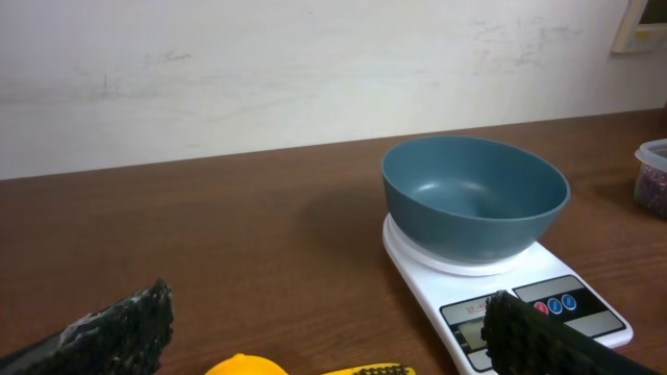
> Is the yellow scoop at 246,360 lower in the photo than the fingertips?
yes
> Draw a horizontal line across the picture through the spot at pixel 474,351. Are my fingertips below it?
no
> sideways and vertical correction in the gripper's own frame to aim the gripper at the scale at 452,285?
10.6 cm to the right, then 13.9 cm down
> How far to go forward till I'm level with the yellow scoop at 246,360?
8.2 cm
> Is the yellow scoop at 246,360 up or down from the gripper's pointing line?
down
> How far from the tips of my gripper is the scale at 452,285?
23.9 cm
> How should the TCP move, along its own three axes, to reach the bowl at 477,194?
16.5 cm to the right, then 10.5 cm down, then 27.5 cm forward
